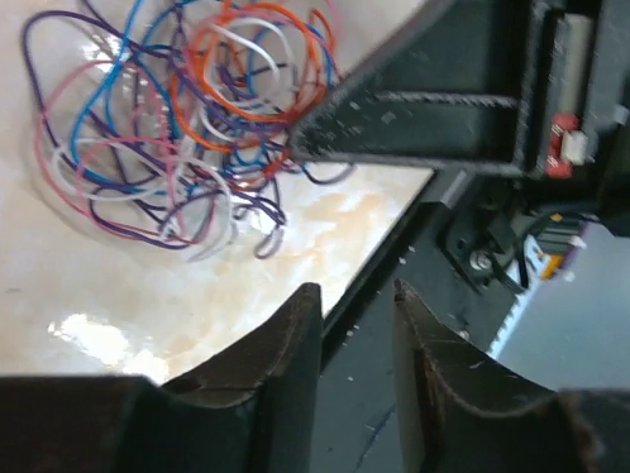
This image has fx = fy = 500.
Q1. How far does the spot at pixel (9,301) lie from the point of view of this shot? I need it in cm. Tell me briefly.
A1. The depth is 19.6 centimetres.

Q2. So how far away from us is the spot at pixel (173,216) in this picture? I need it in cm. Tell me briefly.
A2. It's about 22.5 centimetres away.

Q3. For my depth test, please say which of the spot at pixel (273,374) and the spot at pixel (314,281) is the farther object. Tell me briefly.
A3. That would be the spot at pixel (314,281).

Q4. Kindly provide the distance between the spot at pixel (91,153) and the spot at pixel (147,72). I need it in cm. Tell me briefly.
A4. 4.1 centimetres

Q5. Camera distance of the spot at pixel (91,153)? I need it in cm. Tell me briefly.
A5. 20.5 centimetres from the camera.

